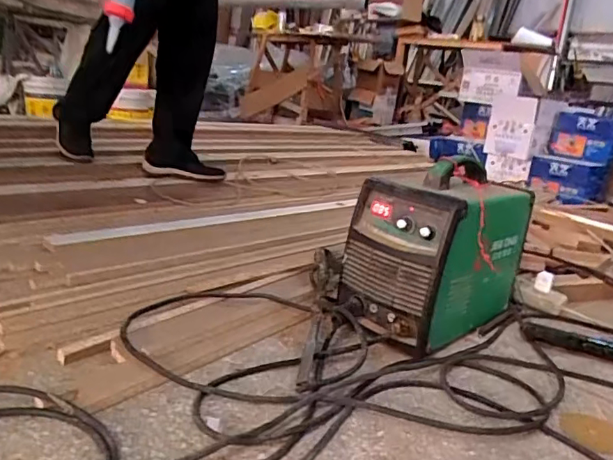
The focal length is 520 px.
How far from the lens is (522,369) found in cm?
94.8

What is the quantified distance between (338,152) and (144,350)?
74.11 inches

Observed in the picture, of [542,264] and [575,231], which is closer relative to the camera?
[542,264]

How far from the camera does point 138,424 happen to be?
2.303 ft

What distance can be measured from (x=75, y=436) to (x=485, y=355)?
0.704 m

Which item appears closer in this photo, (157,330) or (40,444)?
(40,444)

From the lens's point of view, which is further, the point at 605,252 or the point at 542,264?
the point at 605,252

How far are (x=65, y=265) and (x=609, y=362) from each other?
42.77 inches

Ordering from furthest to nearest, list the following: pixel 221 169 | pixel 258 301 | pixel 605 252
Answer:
pixel 221 169, pixel 605 252, pixel 258 301

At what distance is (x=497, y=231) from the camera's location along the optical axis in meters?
1.040

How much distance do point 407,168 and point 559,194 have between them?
2.570ft

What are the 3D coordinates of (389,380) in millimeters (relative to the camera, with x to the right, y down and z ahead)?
(138, 248, 859)

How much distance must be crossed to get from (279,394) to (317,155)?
172.2cm

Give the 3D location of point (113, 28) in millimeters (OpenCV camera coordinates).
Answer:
(-442, -460, 1199)

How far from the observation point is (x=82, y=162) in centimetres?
154.7

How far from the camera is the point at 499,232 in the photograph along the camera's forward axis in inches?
41.34

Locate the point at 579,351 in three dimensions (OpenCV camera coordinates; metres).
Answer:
(0.547, 0.244, 1.038)

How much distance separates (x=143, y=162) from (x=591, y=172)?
7.110 ft

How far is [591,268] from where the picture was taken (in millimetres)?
1437

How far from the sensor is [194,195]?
61.93 inches

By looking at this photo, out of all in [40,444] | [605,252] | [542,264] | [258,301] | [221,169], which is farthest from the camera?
[221,169]

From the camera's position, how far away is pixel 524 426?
29.91 inches

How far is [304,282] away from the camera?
46.65 inches
